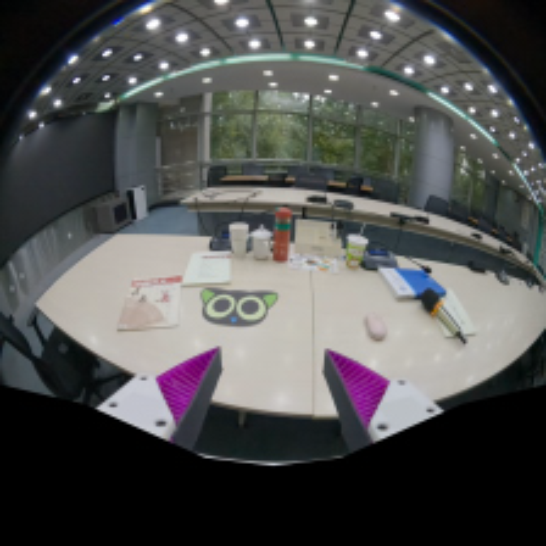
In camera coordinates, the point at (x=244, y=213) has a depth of 2037 millimeters.
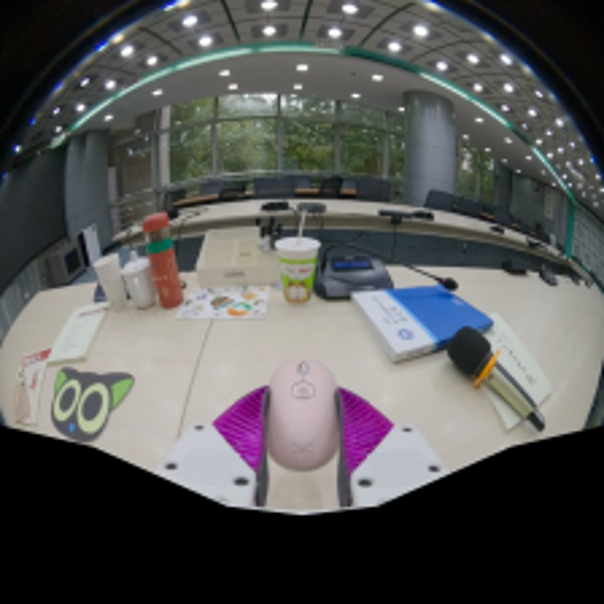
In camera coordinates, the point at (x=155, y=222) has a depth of 405 millimeters.
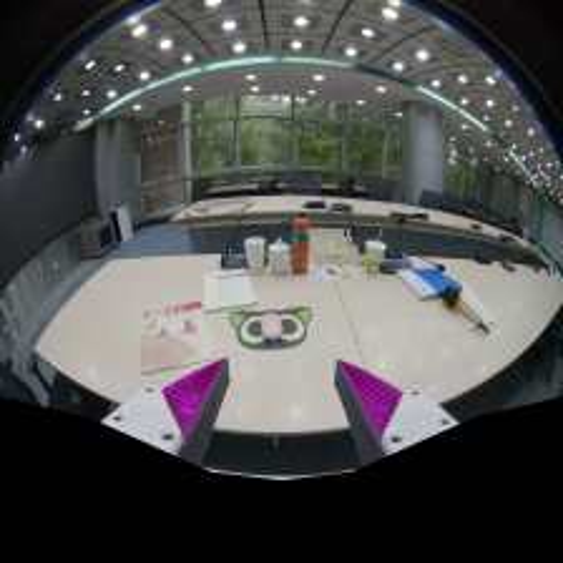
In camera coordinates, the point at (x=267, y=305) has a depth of 715 millimeters.
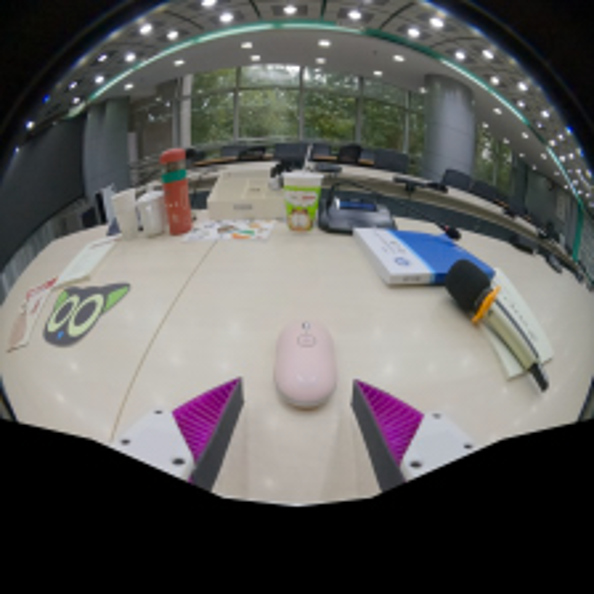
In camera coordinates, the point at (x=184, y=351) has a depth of 241 millimeters.
